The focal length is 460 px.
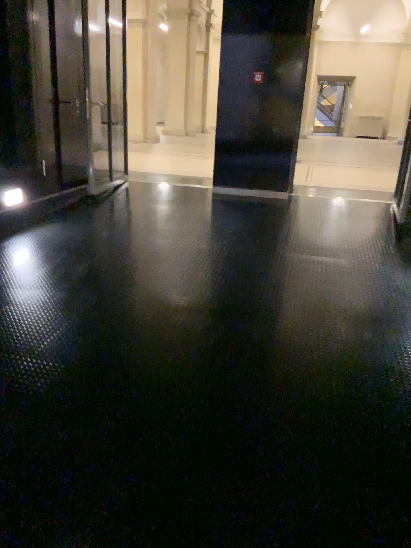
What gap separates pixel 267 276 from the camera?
3.65m

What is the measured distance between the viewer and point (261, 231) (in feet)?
15.4

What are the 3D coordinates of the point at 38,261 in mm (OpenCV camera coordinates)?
(-1401, -58, 3842)

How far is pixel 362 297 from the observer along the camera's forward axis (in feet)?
11.1

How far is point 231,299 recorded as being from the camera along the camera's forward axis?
3256mm

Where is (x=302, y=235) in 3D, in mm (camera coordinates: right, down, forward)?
(996, -333, 4668)

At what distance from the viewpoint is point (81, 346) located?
262 centimetres

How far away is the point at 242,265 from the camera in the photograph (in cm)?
384

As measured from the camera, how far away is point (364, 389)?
7.71 ft

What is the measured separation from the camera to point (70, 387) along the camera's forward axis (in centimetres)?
229

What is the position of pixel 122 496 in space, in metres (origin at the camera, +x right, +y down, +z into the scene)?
(-0.31, 0.86, 1.71)

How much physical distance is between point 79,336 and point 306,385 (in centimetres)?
134

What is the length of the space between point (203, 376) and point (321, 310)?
113 cm

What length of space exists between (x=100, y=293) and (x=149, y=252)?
90 centimetres

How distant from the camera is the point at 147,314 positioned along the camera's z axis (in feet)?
9.92
